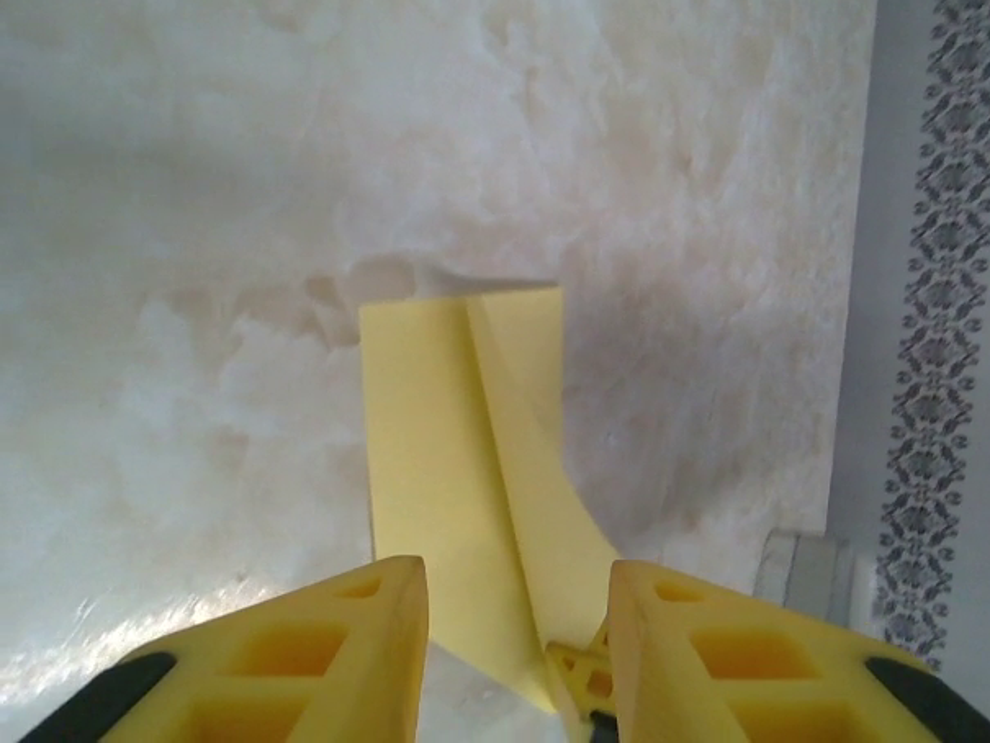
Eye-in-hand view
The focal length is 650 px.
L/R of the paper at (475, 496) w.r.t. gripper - Left.
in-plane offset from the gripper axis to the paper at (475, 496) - Left 1.6cm and down 7.9cm.
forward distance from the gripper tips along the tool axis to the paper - 12.2cm.
